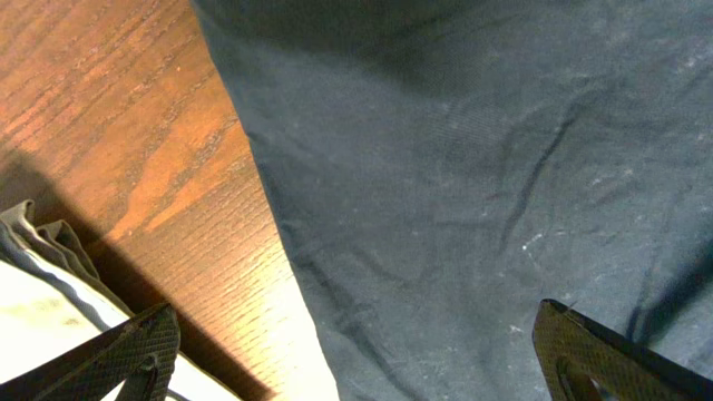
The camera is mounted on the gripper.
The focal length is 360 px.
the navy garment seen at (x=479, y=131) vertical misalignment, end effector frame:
2.9 centimetres up.
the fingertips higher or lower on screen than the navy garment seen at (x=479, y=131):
Lower.
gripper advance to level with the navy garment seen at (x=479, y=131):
9.6 centimetres.
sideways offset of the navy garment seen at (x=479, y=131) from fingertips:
5.9 centimetres right.
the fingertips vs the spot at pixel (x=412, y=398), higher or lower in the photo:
Higher.
